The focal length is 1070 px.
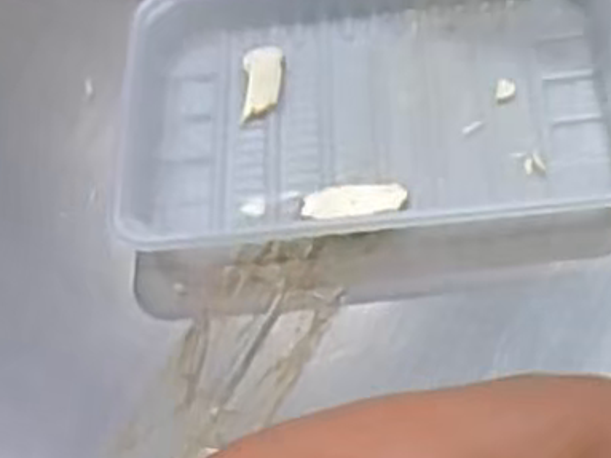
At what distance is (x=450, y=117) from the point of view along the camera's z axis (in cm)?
50.1

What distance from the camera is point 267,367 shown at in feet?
1.450

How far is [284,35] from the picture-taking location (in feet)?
1.796

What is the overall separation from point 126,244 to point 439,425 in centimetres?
23.1

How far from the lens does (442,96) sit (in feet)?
1.674

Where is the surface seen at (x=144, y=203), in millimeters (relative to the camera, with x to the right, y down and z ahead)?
(-70, -10, 493)

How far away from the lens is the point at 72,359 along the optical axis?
0.461 metres

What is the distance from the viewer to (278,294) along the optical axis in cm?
46.4

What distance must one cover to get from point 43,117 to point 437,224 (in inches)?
8.04

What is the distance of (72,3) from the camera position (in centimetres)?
59.4

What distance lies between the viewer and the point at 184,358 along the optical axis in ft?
1.483

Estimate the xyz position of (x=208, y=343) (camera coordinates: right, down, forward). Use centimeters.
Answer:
(-4.0, 4.9, 45.4)

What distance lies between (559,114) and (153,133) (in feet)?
0.622

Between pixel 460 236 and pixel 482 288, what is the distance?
27 mm

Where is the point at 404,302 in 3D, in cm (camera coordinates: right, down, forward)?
(4.3, 3.1, 45.0)

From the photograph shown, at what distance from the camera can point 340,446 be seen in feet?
0.929

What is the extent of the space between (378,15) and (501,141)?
10.3 cm
